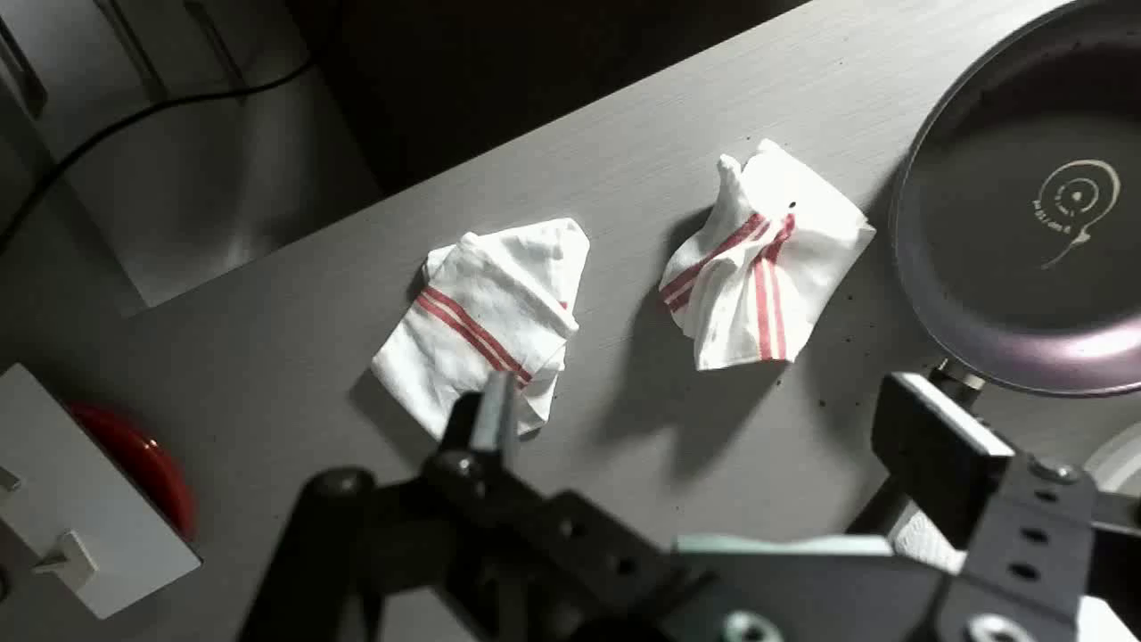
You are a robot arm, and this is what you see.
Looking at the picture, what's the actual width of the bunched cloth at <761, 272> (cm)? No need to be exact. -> 13cm
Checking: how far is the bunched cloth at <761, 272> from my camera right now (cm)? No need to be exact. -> 55cm
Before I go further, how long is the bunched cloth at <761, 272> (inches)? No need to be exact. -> 8in
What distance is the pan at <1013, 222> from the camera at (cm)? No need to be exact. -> 55cm
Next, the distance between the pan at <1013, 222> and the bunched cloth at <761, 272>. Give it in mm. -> 215mm
